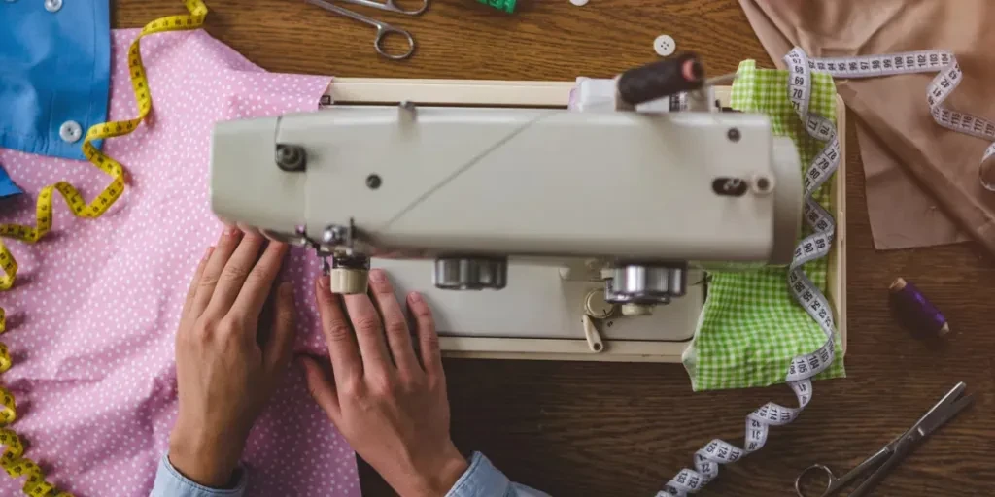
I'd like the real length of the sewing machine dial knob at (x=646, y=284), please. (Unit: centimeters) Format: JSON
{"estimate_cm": 5.4}
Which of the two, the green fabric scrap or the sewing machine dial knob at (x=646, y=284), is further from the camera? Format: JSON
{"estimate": "green fabric scrap"}
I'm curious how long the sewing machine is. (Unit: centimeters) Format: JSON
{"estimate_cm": 37.5}
